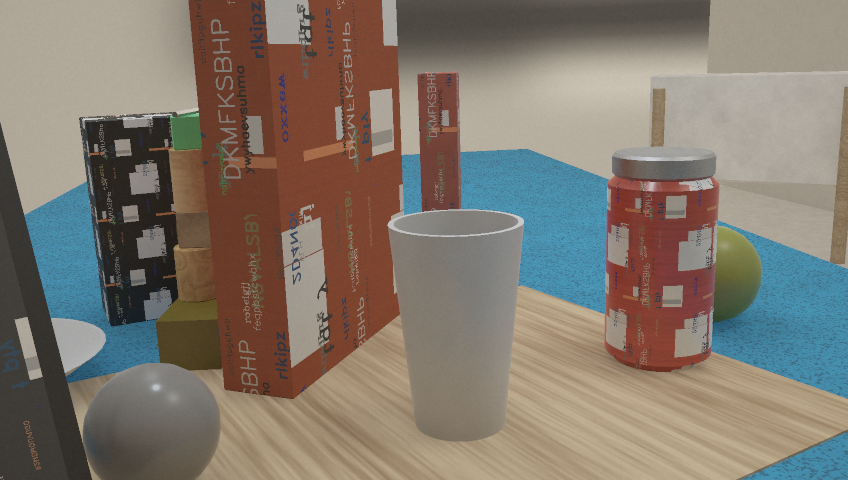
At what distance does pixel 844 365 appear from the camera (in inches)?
20.24

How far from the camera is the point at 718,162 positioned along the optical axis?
1.735 metres

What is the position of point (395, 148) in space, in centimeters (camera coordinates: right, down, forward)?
(-2.2, -7.1, 61.5)

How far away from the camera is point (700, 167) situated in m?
0.480

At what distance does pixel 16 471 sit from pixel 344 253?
0.852 ft

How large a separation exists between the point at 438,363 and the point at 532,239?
50.3 cm

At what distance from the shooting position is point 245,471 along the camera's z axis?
0.401 meters

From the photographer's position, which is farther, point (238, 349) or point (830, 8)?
point (830, 8)

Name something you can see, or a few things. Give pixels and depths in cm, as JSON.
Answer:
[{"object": "ball", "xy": [152, 425], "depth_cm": 35.2}, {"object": "box", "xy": [439, 140], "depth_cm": 73.4}]

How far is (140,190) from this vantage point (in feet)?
2.066

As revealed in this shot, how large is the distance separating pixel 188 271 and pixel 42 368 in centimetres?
22.9

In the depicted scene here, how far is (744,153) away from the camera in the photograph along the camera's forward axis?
67.09 inches

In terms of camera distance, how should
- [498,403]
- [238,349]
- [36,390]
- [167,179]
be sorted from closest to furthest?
[36,390] < [498,403] < [238,349] < [167,179]

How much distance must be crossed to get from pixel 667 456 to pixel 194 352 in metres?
0.310

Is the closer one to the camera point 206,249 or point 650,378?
point 650,378

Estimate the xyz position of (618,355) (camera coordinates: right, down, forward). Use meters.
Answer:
(0.127, 0.075, 0.518)

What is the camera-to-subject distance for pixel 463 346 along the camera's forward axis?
40.8 cm

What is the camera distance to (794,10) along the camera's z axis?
4623mm
